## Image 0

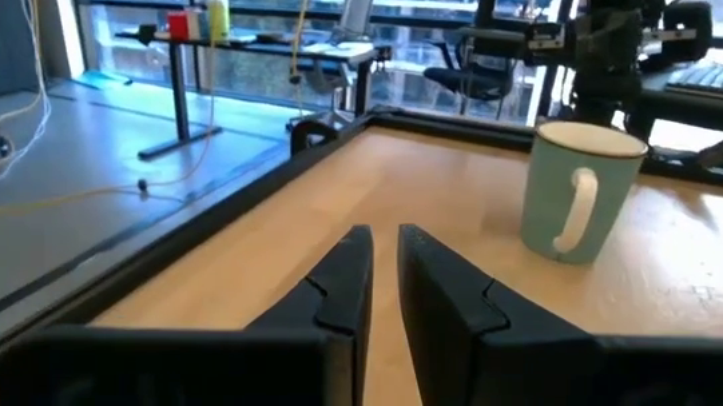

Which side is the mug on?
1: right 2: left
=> 1
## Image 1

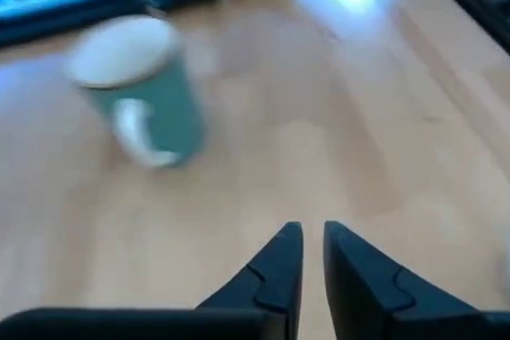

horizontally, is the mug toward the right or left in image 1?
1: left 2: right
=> 1
